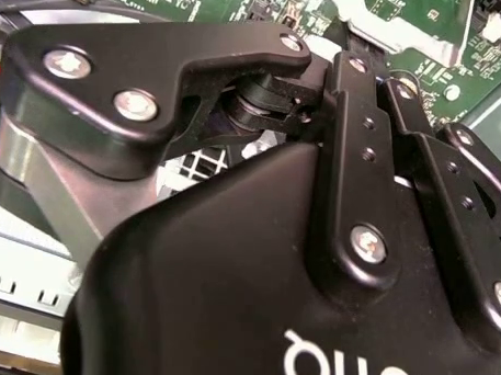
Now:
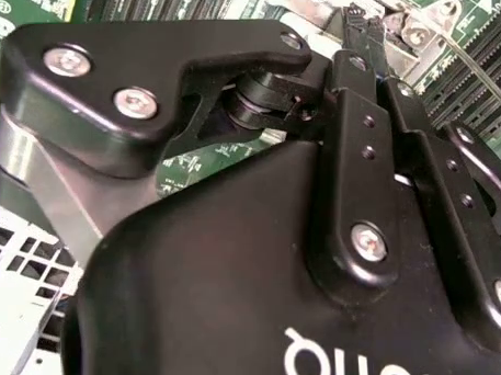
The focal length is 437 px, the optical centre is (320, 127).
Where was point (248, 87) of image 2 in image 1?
moved
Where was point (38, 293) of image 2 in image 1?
hidden
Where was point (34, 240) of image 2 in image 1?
hidden
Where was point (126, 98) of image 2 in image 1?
on the gripper
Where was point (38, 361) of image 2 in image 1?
hidden
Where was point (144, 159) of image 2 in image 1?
on the gripper
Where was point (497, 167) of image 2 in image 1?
on the gripper
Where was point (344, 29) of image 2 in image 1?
moved
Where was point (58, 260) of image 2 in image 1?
hidden
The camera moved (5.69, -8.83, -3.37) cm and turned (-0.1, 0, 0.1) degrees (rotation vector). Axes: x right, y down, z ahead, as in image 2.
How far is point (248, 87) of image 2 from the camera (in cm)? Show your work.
Same point in image 1: it moved, so can't triangulate
Estimated depth ≈ 11.6 cm
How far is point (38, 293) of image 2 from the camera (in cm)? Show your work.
Same point in image 1: hidden, so can't triangulate
Estimated depth ≈ 24.9 cm
